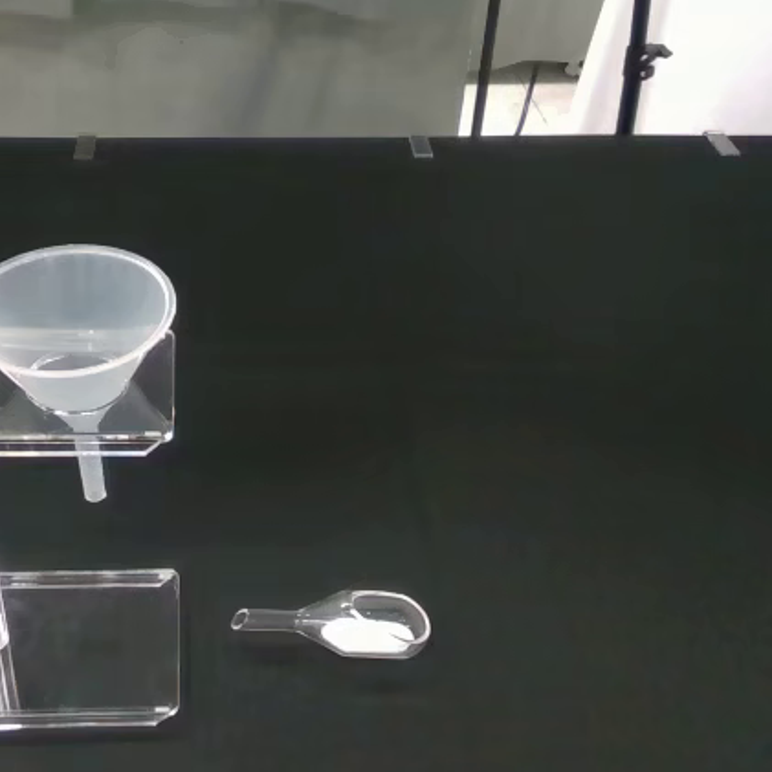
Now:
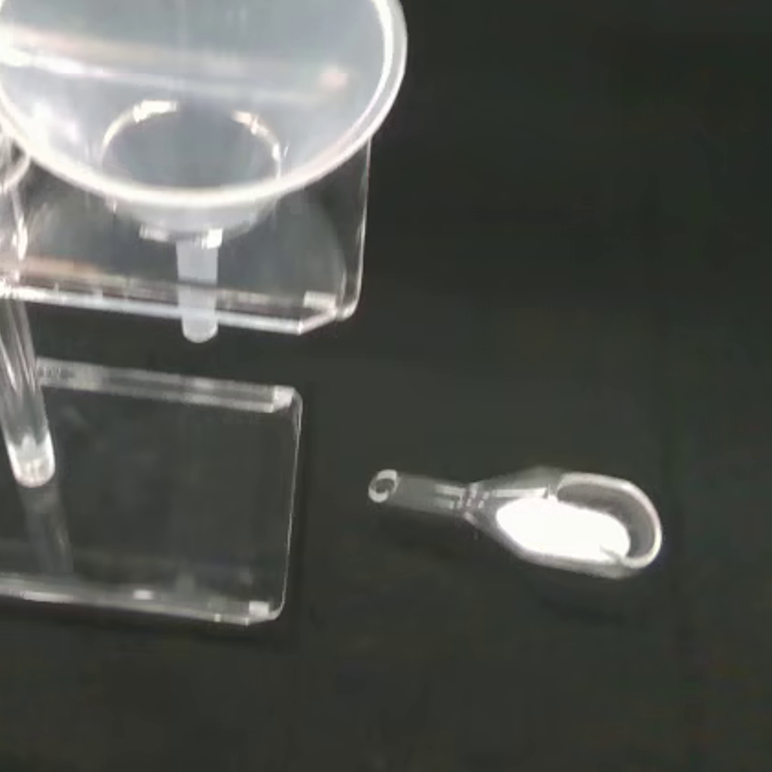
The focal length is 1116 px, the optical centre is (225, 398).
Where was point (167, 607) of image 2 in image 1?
[97, 722]
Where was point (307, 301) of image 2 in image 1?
[146, 435]
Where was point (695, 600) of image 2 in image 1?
[464, 670]
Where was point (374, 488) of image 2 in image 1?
[234, 622]
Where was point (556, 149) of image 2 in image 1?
[339, 406]
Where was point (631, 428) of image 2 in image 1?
[409, 569]
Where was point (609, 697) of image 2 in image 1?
[412, 738]
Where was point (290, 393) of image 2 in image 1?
[171, 572]
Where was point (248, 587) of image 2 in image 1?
[153, 700]
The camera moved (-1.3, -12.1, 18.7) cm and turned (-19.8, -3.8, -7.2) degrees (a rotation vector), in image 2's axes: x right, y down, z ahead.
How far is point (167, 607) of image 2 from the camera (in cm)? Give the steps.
Same point in image 1: (97, 722)
Lens distortion: small
Without the rotation = (97, 722) rotated by (19.8, 3.8, 7.2) degrees = (161, 315)
Shift in y = 315 - 607 = -292 px
Pixels from centre = 315 - 398 = -83 px
Depth = (focal length * move down - pixels from centre * move ahead) / shift = (1116 * (-12.1) - (-83) * 18.7) / (-292) = (-13503.6 - (-1552.1)) / (-292) = -11951.5 / (-292) = 40.9 cm
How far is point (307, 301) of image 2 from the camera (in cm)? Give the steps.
Same point in image 1: (146, 435)
Lens distortion: small
Without the rotation = (146, 435) rotated by (19.8, 3.8, 7.2) degrees = (240, 33)
Shift in y = 33 - 301 = -268 px
Pixels from centre = 33 - 398 = -365 px
Depth = (focal length * move down - pixels from centre * move ahead) / shift = (1116 * (-12.1) - (-365) * 18.7) / (-268) = (-13503.6 - (-6825.5)) / (-268) = -6678.1 / (-268) = 24.9 cm
